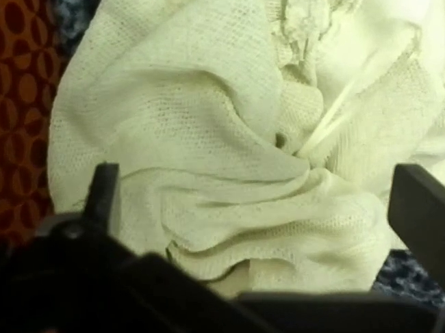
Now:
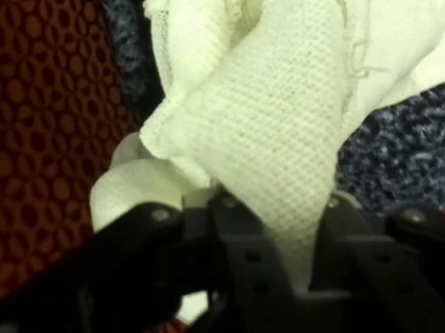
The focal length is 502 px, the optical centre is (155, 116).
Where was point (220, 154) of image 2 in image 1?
moved
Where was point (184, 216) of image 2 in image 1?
on the gripper
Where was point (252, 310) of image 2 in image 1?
on the gripper
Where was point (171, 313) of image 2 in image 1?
on the gripper
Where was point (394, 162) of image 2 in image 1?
out of view
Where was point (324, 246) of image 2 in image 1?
on the gripper
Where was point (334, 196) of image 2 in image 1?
on the gripper
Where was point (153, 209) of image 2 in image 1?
on the gripper
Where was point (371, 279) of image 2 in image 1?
on the gripper
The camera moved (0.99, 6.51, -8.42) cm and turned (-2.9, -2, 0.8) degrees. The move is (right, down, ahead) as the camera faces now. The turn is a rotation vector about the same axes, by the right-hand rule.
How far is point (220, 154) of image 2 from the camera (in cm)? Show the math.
Match in image 1: it moved, so can't triangulate
Estimated depth ≈ 14.0 cm
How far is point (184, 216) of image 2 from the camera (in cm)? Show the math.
Match in image 1: it moves with the camera, so can't triangulate
Estimated depth ≈ 12.7 cm
